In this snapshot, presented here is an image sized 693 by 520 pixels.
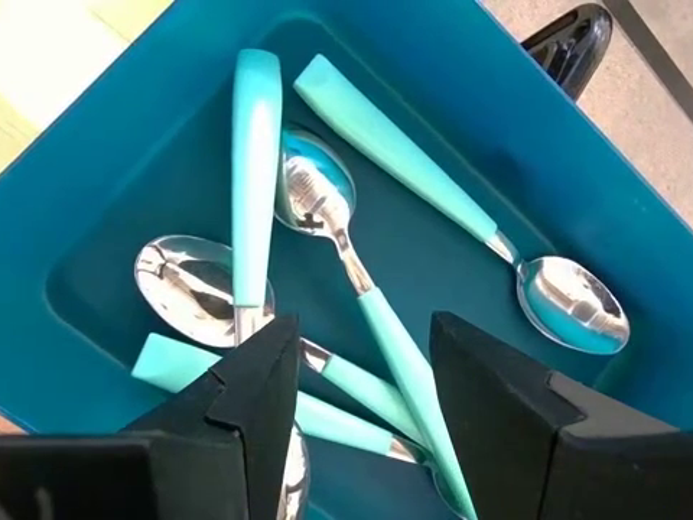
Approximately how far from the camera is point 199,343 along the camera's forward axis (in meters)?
0.19

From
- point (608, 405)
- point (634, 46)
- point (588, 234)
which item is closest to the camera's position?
point (608, 405)

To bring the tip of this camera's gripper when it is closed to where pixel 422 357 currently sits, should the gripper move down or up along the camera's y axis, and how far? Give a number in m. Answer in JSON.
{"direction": "down", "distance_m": 0.023}

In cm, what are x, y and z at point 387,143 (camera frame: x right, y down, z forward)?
(1.7, -4.9, 19.9)

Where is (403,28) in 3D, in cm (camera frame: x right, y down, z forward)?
(2.2, -9.2, 18.6)

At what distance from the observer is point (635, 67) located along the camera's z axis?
1.36 m

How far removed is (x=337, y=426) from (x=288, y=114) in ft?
0.44

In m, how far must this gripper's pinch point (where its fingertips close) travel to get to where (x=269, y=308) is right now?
0.08

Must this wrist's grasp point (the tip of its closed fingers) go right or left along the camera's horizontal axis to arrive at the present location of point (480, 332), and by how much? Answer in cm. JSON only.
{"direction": "right", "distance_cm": 1.9}

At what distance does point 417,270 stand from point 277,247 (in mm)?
66

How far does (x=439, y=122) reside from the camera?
216 millimetres

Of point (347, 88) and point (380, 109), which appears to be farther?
point (380, 109)

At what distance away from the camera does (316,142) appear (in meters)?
0.20

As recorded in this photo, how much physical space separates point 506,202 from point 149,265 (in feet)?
0.53

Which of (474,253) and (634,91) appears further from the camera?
(634,91)

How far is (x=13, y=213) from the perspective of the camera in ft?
0.44

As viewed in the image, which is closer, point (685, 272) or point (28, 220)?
point (28, 220)

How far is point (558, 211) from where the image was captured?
21.9 centimetres

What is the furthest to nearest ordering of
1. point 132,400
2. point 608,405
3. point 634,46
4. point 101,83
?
point 634,46 → point 132,400 → point 101,83 → point 608,405

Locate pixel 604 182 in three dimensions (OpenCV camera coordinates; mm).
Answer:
(101, -30, 188)

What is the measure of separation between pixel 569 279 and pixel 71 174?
8.33 inches

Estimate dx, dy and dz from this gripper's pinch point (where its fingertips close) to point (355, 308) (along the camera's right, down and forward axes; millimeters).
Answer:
(-3, 4, 102)

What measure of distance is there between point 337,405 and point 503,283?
0.10 m

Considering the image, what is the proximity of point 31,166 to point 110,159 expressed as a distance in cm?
4.1

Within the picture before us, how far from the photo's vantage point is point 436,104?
0.689ft

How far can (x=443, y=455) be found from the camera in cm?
19.4

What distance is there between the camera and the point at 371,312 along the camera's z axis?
0.650ft
